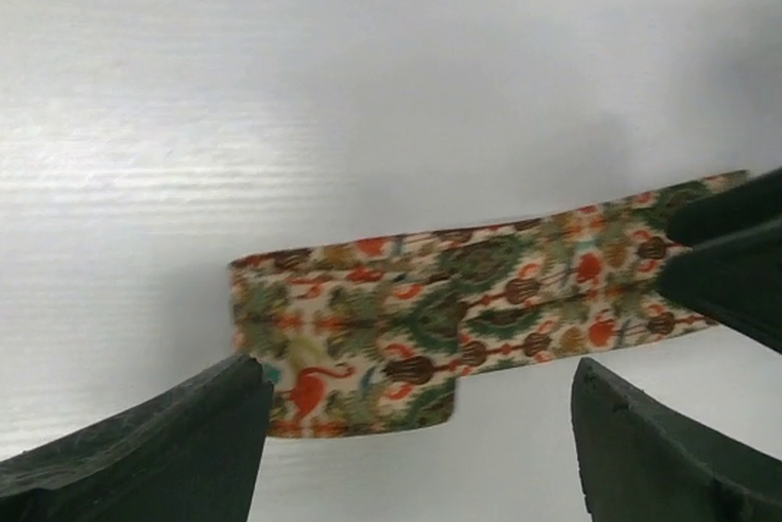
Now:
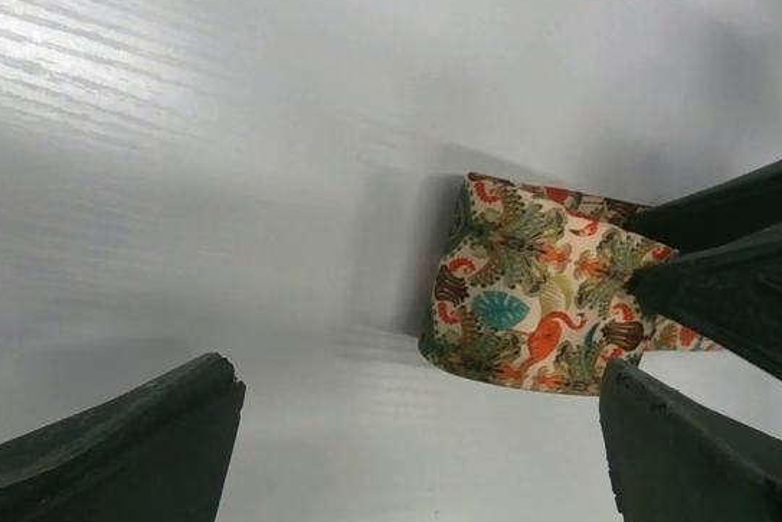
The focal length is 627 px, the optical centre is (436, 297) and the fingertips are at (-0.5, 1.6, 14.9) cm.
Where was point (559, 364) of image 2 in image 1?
[331, 411]
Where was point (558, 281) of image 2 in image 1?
[299, 342]
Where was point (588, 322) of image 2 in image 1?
[357, 368]
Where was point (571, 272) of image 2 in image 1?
[312, 331]
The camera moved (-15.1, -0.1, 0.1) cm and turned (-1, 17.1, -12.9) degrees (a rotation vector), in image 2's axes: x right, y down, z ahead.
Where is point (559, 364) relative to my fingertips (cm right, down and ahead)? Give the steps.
Same point in image 1: (331, 411)
Lens distortion: small
Without the rotation = (331, 411) rotated by (1, -17.1, 12.9) degrees = (99, 360)
Shift in x = 99 − 559 = -460 px
Pixels from centre = 99 − 436 = -337 px
Depth = (focal length × move right − pixels from centre × move ahead) / shift = (627 × (-15.1) − (-337) × 0.1) / (-460) = (-9467.7 − (-33.7)) / (-460) = -9434 / (-460) = 20.5 cm
Right of the camera = (x − centre x) × depth / focal length = (559 − 436) × 20.5 / 627 = 4.0 cm
Down from the camera = (y − centre y) × depth / focal length = (364 − 297) × 20.5 / 627 = 2.2 cm
From the fingertips = (right, down, depth) − fingertips = (4.0, 2.2, 20.5) − (-0.5, 1.6, 14.9) = (4.5, 0.6, 5.6) cm
Between the fingers? no
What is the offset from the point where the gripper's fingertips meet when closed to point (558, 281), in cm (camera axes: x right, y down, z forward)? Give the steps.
Same point in image 1: (299, 342)
Lens distortion: small
Without the rotation = (299, 342) rotated by (1, -17.1, 12.9) degrees = (78, 277)
Shift in x = 78 − 558 = -480 px
Pixels from centre = 78 − 436 = -358 px
Depth = (focal length × move right − pixels from centre × move ahead) / shift = (627 × (-15.1) − (-358) × 0.1) / (-480) = (-9467.7 − (-35.8)) / (-480) = -9431.9 / (-480) = 19.6 cm
Right of the camera = (x − centre x) × depth / focal length = (558 − 436) × 19.6 / 627 = 3.8 cm
Down from the camera = (y − centre y) × depth / focal length = (281 − 297) × 19.6 / 627 = -0.5 cm
From the fingertips = (right, down, depth) − fingertips = (3.8, -0.5, 19.6) − (-0.5, 1.6, 14.9) = (4.3, -2.1, 4.7) cm
Between the fingers? no
